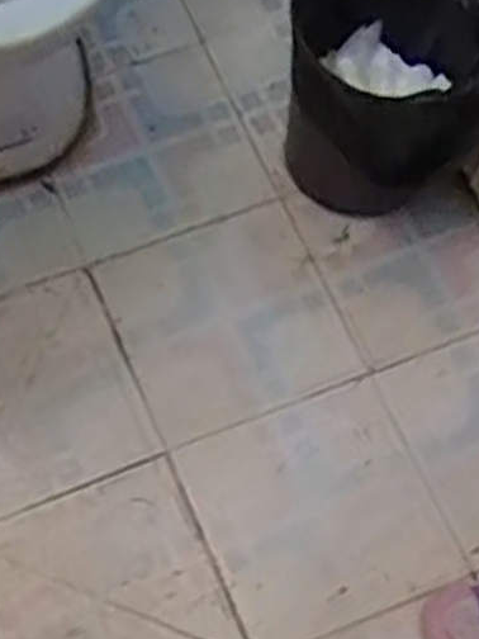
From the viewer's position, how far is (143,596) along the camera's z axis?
100.9 cm

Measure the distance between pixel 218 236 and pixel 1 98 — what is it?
0.290 m

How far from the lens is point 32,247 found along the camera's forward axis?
45.87 inches

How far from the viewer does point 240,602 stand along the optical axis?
101.4cm

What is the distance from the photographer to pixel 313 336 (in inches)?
45.56

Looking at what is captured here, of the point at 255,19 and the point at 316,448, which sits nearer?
the point at 316,448

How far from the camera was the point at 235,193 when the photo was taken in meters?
1.224

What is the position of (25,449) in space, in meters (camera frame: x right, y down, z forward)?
(-0.231, 0.140, 1.073)

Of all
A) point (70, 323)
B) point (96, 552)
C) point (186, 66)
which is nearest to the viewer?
point (96, 552)

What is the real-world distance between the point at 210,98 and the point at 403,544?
1.948ft

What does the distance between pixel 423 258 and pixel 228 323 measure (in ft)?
0.781

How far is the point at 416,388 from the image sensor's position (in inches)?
44.57

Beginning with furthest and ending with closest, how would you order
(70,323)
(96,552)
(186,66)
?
(186,66)
(70,323)
(96,552)

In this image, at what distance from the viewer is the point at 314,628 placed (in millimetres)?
1005

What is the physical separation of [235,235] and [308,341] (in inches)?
6.30

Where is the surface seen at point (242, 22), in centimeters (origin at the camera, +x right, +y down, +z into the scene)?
(0.2, -37.5, 133.4)

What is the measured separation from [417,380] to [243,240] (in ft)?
0.859

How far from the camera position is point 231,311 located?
1.171 meters

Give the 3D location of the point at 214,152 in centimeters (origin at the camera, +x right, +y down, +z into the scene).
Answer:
(-3.1, -20.0, 124.7)

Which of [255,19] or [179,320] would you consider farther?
[255,19]

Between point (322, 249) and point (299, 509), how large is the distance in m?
0.318

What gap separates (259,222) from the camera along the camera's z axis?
122.0 centimetres
